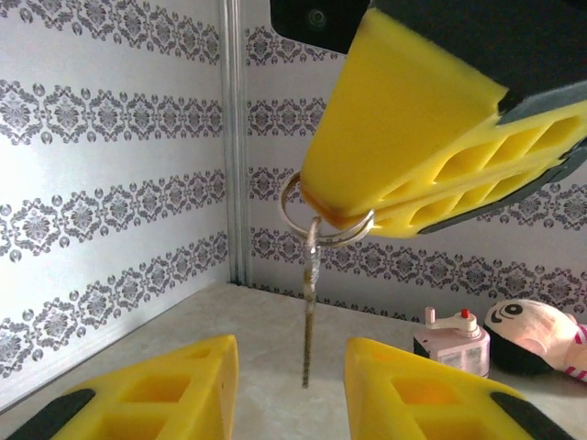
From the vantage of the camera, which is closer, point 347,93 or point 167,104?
point 347,93

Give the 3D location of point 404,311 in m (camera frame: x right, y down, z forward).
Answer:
(0.223, 0.169, 0.688)

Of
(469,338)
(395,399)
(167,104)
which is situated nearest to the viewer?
(395,399)

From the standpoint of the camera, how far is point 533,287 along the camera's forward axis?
580mm

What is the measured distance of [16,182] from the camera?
41.2 cm

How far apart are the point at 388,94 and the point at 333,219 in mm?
27

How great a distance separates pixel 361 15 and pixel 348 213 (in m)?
0.097

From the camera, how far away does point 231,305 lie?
2.191 ft

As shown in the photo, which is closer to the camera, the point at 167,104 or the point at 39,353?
the point at 39,353

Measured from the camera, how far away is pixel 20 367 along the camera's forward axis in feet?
1.429

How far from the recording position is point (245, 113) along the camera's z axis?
0.741 m

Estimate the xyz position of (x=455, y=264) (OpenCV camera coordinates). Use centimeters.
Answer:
(29.3, 7.2, 62.7)

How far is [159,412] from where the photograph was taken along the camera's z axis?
56 mm

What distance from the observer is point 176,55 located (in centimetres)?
60.8

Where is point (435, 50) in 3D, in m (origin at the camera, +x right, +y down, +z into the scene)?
(0.027, -0.031, 0.065)

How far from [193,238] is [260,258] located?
0.171 m

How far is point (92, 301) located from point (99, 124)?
9.87 inches

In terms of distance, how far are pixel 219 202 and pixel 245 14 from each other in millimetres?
371

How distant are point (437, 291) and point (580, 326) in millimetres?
220

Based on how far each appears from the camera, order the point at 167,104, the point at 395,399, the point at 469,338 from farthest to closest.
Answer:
the point at 167,104, the point at 469,338, the point at 395,399

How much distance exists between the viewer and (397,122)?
67 millimetres

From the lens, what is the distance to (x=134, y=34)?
1.738ft

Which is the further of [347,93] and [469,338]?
[469,338]
